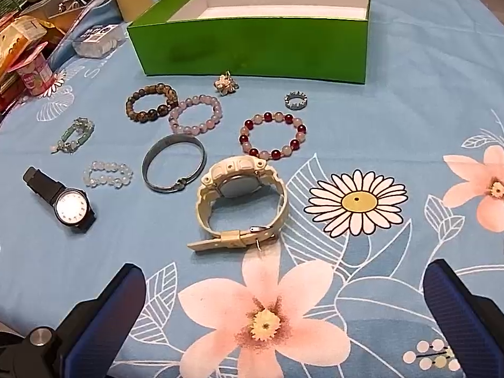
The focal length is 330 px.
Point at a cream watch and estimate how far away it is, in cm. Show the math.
Location: (233, 177)
Opposite edges: (233, 156), (240, 248)
Span in pixels = sqrt((240 - 233)^2 + (248 - 156)^2) = 92 px
Physical span ≈ 6.1 cm
Depth = focal length * physical span / span in pixels = 330 * 6.1 / 92 = 21.9 cm
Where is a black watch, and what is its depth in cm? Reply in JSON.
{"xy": [71, 206], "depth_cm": 23.6}
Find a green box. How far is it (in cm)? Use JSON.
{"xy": [296, 21], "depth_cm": 28.9}
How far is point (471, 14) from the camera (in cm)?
43.7
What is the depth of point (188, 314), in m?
0.20
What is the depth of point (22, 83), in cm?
43.3
